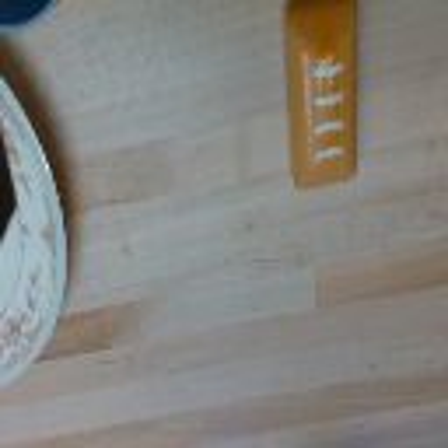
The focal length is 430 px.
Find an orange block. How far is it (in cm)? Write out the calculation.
Pixel: (323, 92)
Opposite edges: (288, 94), (355, 94)
Apparent span = 355 - 288 = 67 px
Actual span ≈ 4.9 cm
Distance = focal length · actual span / apparent span = 430 · 4.9 / 67 = 31.4 cm
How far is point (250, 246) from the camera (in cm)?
37.5
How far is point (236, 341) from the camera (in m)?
0.408
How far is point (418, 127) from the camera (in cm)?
34.3
